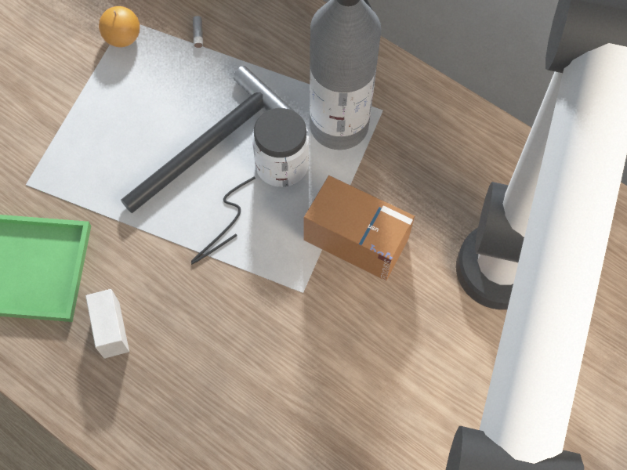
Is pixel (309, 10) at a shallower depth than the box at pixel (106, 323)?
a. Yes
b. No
b. No
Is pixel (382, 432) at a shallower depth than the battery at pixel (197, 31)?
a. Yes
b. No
a. Yes
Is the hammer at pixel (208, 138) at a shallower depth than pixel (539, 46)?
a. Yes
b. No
a. Yes
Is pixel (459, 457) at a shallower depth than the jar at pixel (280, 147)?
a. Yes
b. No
a. Yes
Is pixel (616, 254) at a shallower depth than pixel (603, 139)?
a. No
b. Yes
a. No
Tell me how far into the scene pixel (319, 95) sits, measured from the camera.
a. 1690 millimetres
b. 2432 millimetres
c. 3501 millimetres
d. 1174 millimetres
d. 1174 millimetres
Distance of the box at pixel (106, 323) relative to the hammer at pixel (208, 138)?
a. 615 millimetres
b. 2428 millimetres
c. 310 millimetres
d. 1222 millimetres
c. 310 millimetres
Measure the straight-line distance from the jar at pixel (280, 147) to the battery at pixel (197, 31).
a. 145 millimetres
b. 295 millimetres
b. 295 millimetres
